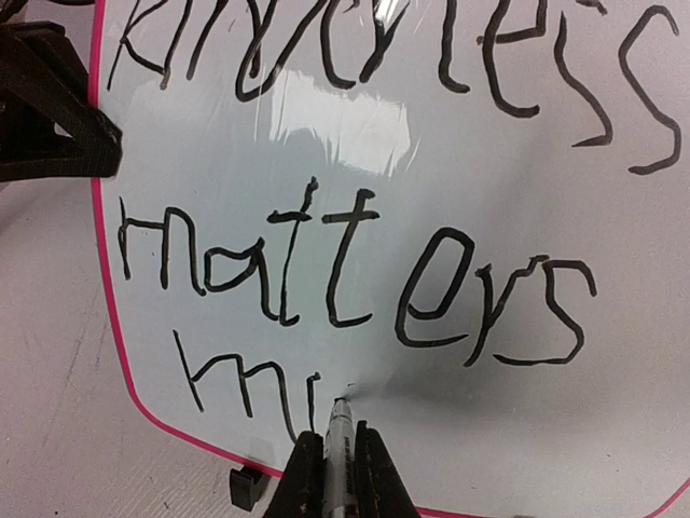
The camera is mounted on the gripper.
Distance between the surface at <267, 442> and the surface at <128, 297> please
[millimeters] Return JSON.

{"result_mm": 105}

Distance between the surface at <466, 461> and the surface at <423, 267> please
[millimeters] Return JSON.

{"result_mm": 102}

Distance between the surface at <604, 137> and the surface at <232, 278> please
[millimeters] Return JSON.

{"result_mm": 144}

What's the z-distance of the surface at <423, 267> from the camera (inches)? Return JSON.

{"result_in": 5}

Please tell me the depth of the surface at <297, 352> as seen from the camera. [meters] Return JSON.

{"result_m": 0.15}

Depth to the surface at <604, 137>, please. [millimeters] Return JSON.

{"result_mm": 90}

